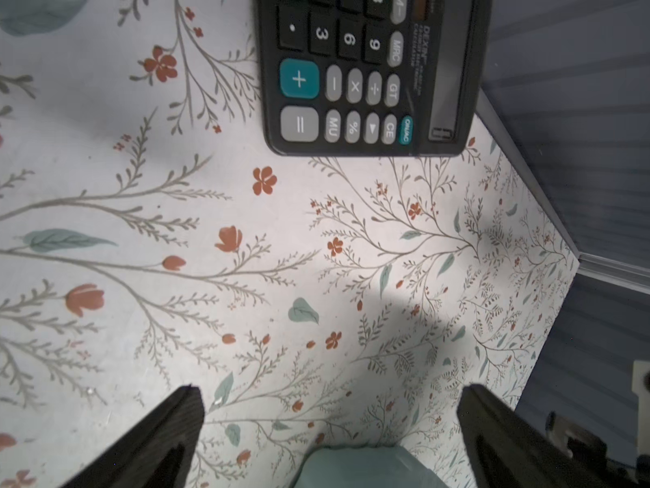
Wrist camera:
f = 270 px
Camera-to-point at (37, 223) range, in centimetres? 12.1
Camera distance of the point at (226, 296), in centimetres? 17.6
How far away from the viewer does the point at (366, 447) sit, in centimetres? 31.2
Estimate how far from the lens the point at (98, 164) is. (in centimetres) 12.7
For this image, determine the depth of the point at (215, 130). (in centimetres) 14.9
From where this photo was taken, how far away is the point at (110, 275), in centimetres? 14.0
what is distance of the point at (635, 219) to the camera
(in centimetres) 39.7
Estimate the distance that separates the point at (226, 296) and the point at (215, 130). (in centimetres) 9.3
